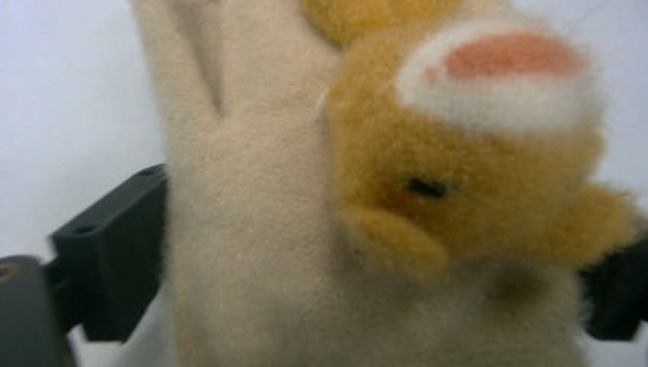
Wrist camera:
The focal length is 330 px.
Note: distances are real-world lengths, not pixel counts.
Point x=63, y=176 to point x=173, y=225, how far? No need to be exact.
Best guess: 55 millimetres.
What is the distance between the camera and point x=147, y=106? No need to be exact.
Roughly 110 millimetres from the viewpoint.
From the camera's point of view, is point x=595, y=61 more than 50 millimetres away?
yes
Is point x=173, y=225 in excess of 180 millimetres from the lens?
no
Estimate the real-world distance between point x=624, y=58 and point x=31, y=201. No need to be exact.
Straight line: 206 millimetres.
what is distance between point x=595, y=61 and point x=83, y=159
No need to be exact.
Straight line: 179 millimetres.
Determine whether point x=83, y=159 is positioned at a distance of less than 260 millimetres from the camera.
yes
